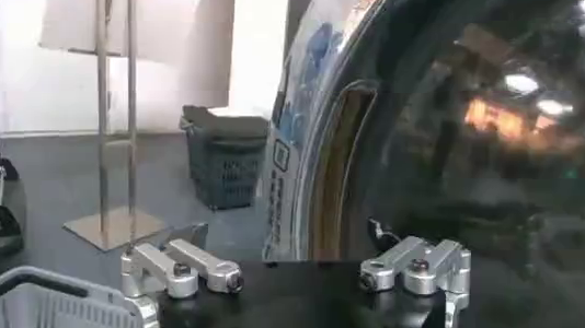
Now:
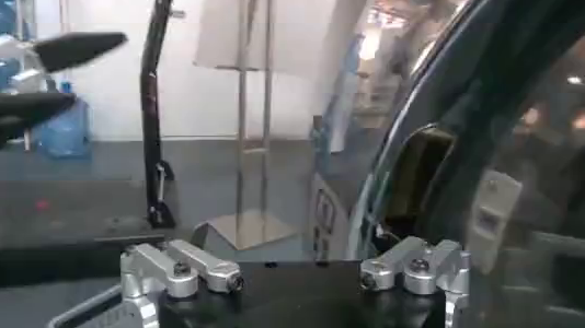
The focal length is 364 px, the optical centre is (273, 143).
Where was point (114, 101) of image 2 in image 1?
out of view
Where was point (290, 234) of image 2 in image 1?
[162, 229]
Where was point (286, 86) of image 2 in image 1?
[152, 76]
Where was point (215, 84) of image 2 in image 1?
[67, 71]
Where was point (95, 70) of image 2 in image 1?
out of view
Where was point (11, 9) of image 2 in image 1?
out of view
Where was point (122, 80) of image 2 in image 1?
out of view
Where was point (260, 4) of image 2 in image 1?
out of view
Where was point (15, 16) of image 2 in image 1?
out of view
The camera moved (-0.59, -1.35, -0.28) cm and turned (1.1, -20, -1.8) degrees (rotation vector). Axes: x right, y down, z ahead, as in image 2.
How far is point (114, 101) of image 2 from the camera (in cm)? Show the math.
Same point in image 1: out of view, so can't triangulate
Depth ≈ 289.0 cm
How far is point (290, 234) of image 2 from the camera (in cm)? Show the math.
Same point in image 1: (162, 229)
Lens distortion: small
Without the rotation = (162, 229) rotated by (-1.1, 20, 1.8) degrees = (290, 231)
Disparity in y = 231 - 234 = -3 px, too small to triangulate
Depth ≈ 144.7 cm
